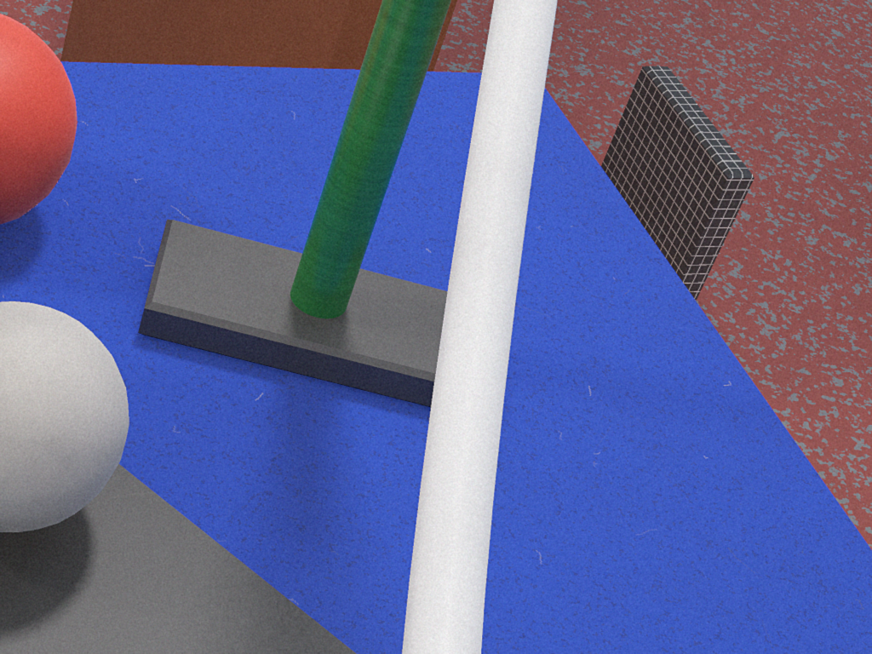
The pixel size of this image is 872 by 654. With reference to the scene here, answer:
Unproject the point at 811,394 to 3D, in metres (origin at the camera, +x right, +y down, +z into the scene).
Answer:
(0.436, 0.079, 2.321)

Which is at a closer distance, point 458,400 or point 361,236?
point 458,400

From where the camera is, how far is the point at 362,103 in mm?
637

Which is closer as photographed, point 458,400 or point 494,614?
point 458,400

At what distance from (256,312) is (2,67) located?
11.7 cm

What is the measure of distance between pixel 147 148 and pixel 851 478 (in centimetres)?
158.4

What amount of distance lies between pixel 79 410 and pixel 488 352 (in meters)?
0.23

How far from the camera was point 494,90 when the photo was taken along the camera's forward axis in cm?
38.4

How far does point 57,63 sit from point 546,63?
32.4cm

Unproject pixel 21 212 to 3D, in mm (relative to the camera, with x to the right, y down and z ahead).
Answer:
(-141, -39, 678)

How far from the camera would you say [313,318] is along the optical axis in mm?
686

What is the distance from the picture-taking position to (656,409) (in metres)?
0.73

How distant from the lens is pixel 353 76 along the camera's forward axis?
0.84 meters

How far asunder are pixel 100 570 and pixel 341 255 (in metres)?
0.14

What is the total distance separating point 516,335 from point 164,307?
13.9cm

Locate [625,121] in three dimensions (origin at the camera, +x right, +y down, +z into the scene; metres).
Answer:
(0.206, -0.224, 2.174)

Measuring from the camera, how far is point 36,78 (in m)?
0.66

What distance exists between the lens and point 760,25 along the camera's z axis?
302.3 cm

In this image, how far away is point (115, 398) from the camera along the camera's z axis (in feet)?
1.87

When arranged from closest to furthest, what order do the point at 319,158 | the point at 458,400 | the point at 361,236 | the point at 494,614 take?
the point at 458,400 → the point at 494,614 → the point at 361,236 → the point at 319,158

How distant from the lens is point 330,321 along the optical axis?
688mm

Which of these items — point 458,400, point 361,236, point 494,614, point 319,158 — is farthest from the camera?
point 319,158
